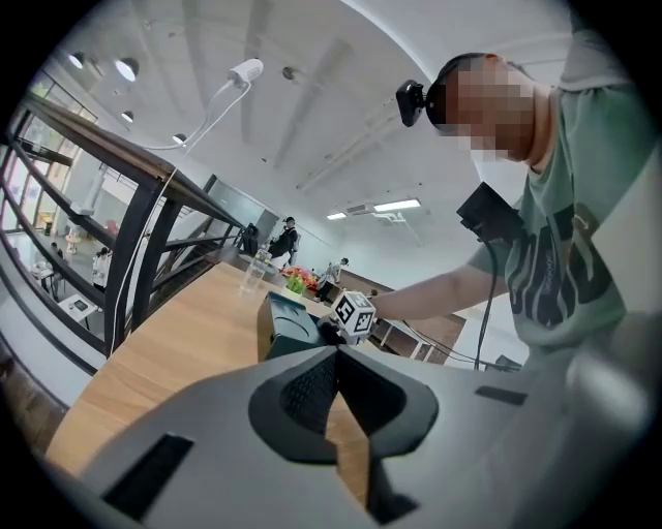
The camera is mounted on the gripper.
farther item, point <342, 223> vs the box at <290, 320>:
point <342, 223>
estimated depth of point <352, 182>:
12.7 feet
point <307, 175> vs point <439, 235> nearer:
point <439, 235>
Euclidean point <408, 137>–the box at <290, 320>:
10.0 feet
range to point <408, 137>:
6.4 feet
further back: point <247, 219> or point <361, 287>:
point <247, 219>
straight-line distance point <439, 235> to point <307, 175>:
14.2 feet
